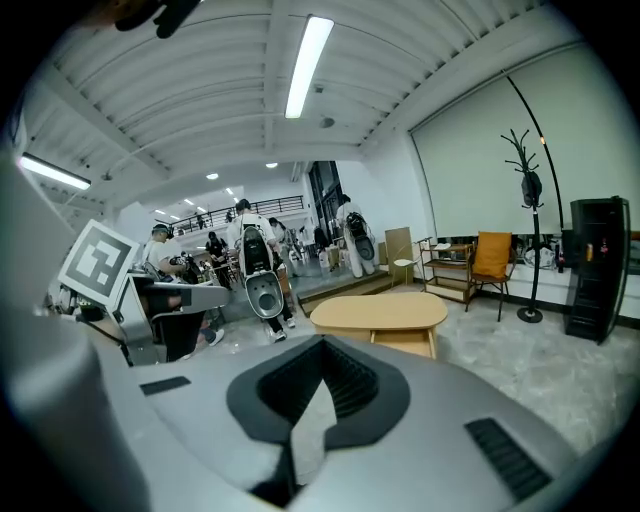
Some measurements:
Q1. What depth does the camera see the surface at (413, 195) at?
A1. I'd say 7.0 feet.

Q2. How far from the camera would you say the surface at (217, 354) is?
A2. Approximately 4.7 feet.

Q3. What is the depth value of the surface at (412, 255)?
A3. Its depth is about 7.9 feet.

